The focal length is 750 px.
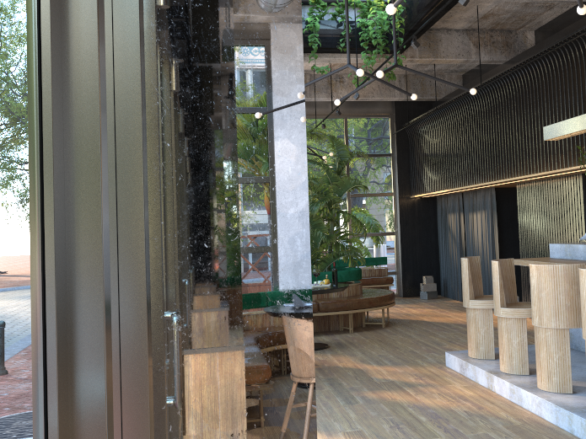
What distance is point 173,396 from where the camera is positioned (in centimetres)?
179

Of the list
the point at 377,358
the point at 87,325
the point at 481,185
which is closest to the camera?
the point at 87,325

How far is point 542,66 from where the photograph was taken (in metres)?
8.99

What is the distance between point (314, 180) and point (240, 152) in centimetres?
918

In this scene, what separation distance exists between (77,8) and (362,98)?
13.7 metres

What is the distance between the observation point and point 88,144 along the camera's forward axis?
1.00 metres

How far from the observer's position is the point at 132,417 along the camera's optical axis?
5.62 ft

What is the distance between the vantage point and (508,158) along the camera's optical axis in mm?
10286

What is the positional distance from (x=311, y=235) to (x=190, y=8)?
30.9 feet

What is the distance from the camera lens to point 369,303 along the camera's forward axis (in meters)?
10.5

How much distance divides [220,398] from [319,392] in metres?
5.13

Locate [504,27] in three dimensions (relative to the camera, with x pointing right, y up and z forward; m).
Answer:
(3.24, 2.95, 11.14)

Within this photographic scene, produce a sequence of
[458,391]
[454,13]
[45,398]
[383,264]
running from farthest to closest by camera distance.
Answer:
[383,264] → [454,13] → [458,391] → [45,398]

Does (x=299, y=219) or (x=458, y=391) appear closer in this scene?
(x=299, y=219)

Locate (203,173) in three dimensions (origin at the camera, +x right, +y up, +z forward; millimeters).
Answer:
(-210, 109, 1805)

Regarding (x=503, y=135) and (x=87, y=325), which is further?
(x=503, y=135)

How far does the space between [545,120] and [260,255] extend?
26.5 ft

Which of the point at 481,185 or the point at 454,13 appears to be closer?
the point at 454,13

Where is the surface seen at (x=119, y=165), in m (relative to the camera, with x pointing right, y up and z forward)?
(-0.39, 0.12, 1.72)

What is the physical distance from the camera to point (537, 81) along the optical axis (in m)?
9.19

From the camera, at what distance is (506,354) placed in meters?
6.36

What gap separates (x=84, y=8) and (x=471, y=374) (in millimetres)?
6424

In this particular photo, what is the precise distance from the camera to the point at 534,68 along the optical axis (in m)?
9.19
